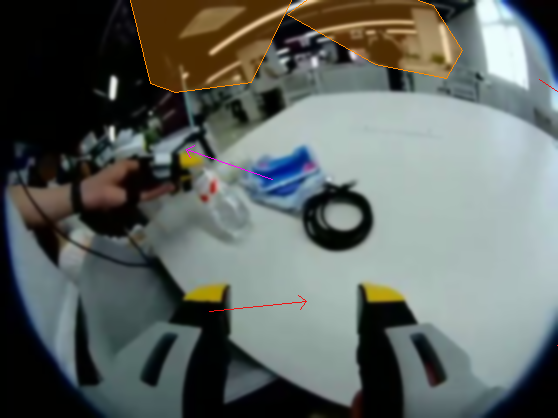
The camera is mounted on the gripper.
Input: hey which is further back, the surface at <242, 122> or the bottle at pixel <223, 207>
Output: the surface at <242, 122>
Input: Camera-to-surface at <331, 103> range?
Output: 791 mm
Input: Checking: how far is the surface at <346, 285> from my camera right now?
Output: 196 mm
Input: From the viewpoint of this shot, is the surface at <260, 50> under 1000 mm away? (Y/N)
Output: N
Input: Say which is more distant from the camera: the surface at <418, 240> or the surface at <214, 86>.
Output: the surface at <214, 86>
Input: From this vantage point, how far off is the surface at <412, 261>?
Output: 185 mm
